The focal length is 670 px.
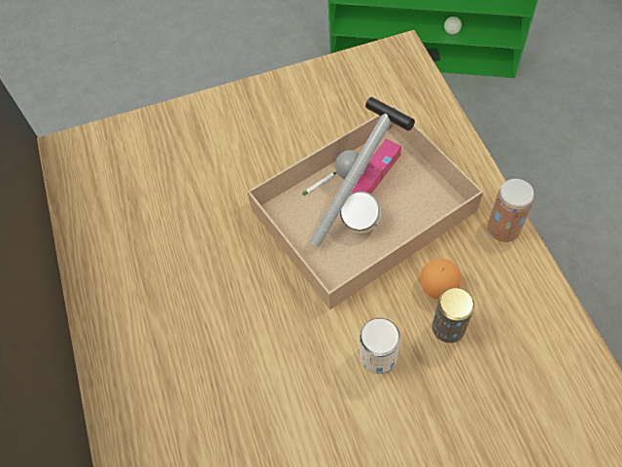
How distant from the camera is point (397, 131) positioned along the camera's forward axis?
1.579m

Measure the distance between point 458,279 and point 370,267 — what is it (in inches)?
6.85

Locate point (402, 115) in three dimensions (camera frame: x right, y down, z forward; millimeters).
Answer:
(184, -237, 1334)

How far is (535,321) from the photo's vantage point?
1.321 meters

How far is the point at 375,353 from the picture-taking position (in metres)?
1.193

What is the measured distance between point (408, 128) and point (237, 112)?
491mm

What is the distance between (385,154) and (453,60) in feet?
4.792

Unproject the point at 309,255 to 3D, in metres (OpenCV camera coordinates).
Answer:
(-0.003, 0.047, 1.422)

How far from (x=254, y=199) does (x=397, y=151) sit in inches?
13.79

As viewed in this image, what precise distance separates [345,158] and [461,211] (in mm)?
270

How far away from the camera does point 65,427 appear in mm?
1148

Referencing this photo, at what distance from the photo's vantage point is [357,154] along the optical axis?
4.702 feet

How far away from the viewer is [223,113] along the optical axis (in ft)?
5.380

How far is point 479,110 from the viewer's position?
265.2cm

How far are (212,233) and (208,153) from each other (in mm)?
221

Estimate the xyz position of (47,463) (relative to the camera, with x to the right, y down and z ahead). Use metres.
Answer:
(-0.396, 0.345, 1.011)

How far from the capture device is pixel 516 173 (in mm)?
2489

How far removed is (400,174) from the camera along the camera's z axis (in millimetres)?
1515
